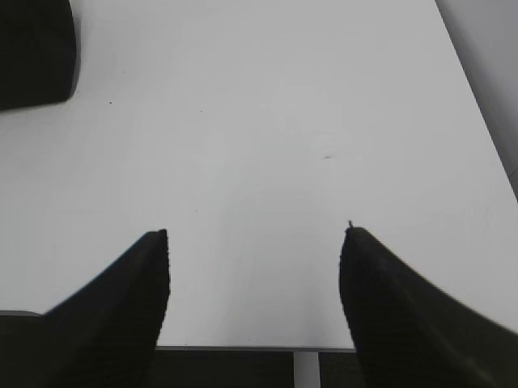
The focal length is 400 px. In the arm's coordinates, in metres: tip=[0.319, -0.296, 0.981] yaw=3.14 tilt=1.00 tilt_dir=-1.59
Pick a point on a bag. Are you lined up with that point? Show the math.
Bag: at (32, 48)
Where the gripper would land if lowered vertically: (247, 361)
Error right in the picture ~ -0.201 m
Error up in the picture ~ 0.268 m
Picture right, in the arm's axes = (cos(yaw), sin(yaw)) = (cos(3.14), sin(3.14)) = (-1.000, 0.002)
Picture up, in the arm's axes = (-sin(yaw), cos(yaw)) = (-0.002, -1.000)
Move = error right * picture right + error up * picture up = -0.201 * (-1.000, 0.002) + 0.268 * (-0.002, -1.000) = (0.200, -0.268) m
Target = tip + move = (0.319, -0.296) + (0.200, -0.268) = (0.519, -0.564) m
Distance to move = sqrt(0.200**2 + (-0.268)**2) = 0.334 m
Lined up (within 0.02 m)? 0.334 >= 0.02, so no
